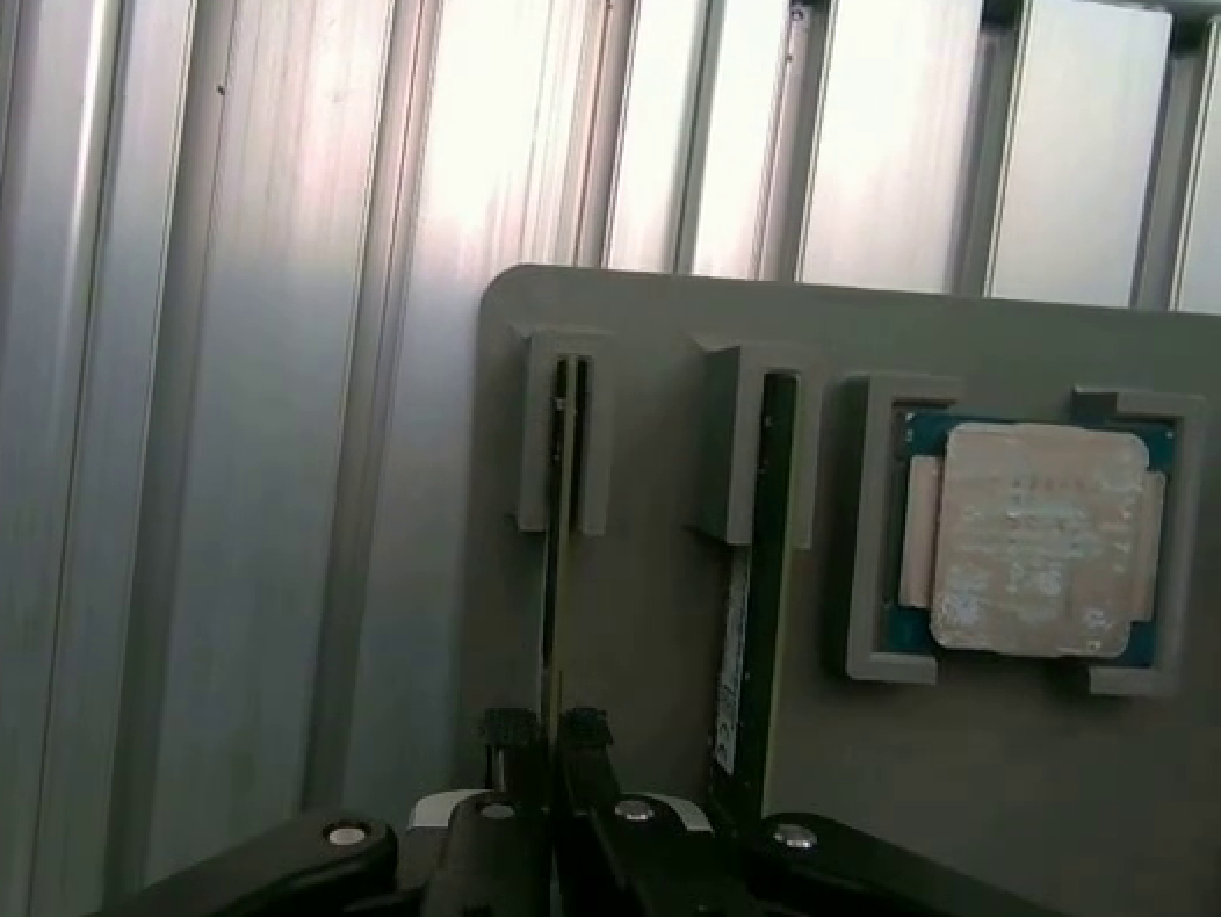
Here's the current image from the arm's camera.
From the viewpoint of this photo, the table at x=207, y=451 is 18.7 cm away.
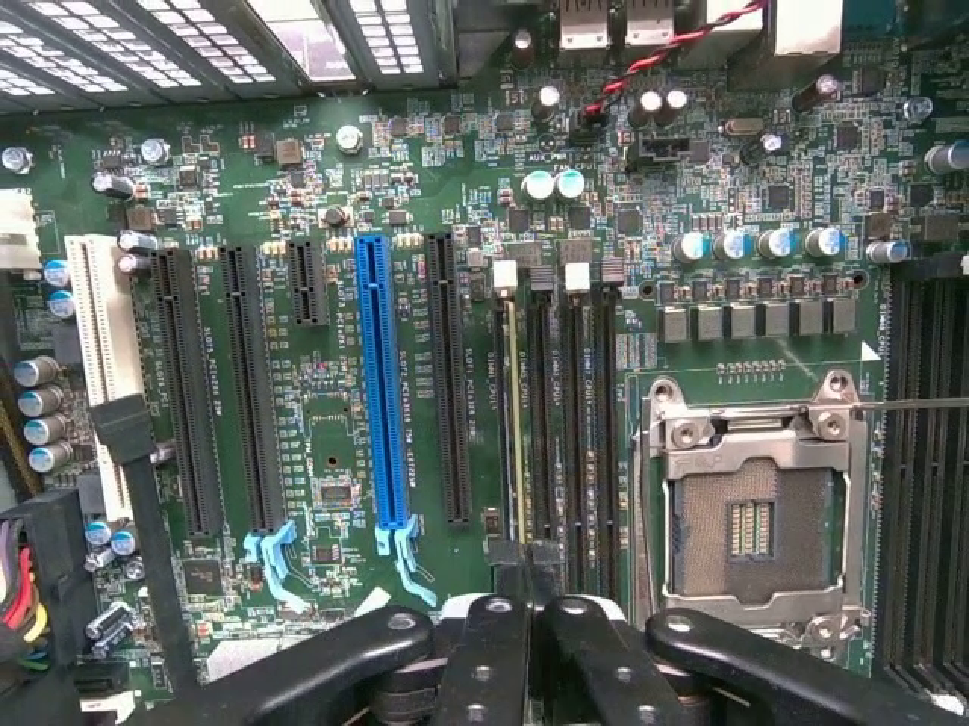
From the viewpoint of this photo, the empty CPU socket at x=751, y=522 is 19.6 cm away.
